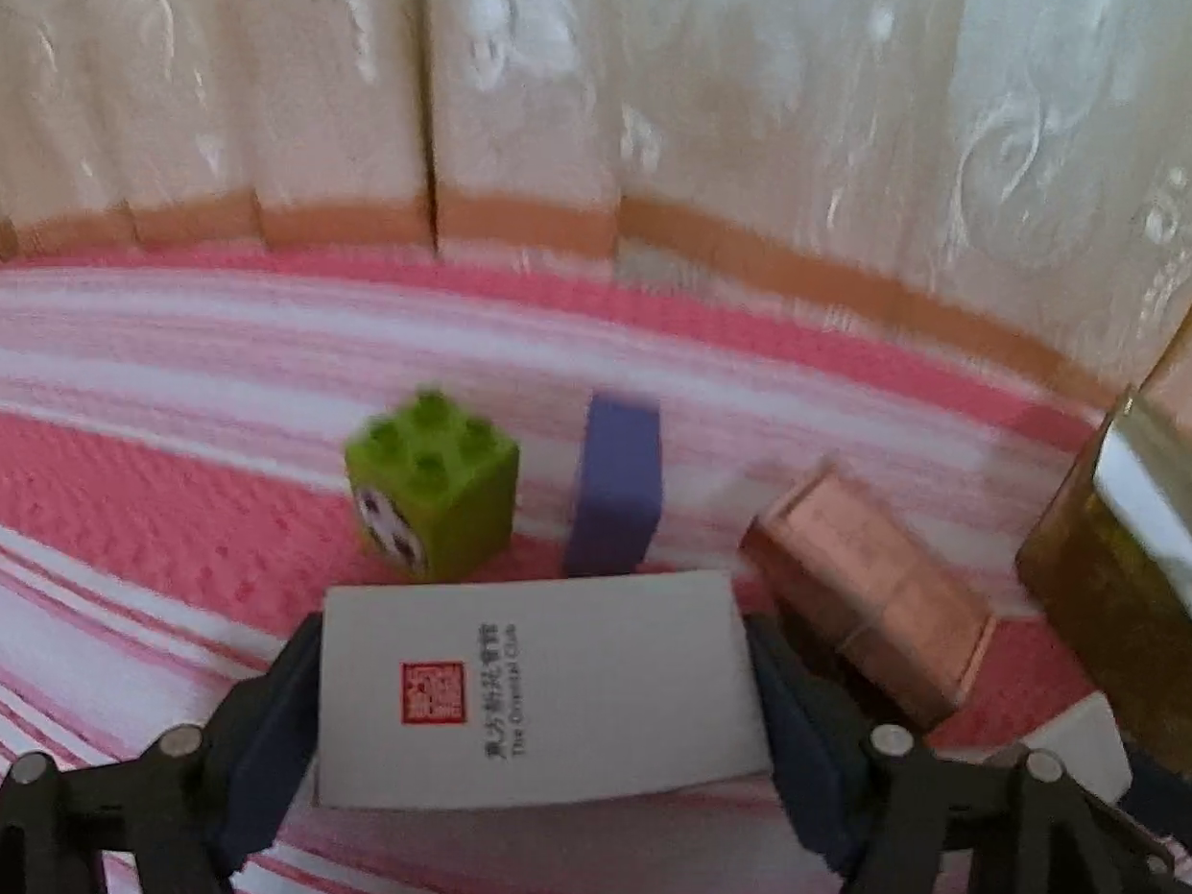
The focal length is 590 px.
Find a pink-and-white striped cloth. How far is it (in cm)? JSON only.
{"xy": [70, 515], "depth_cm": 15.2}
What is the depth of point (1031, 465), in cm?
22.7
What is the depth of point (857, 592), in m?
0.121
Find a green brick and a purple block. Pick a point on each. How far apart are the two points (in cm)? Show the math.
Green brick: at (433, 471), depth ~ 13.5 cm
Purple block: at (619, 501), depth ~ 13.3 cm
Difference in the image plane ~ 4.3 cm
Depth difference = 13.5 - 13.3 = 0.2 cm
Total distance = sqrt(difference in the image plane**2 + depth difference**2) = sqrt(4.3**2 + 0.2**2) = 4.3 cm
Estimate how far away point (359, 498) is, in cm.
14.6
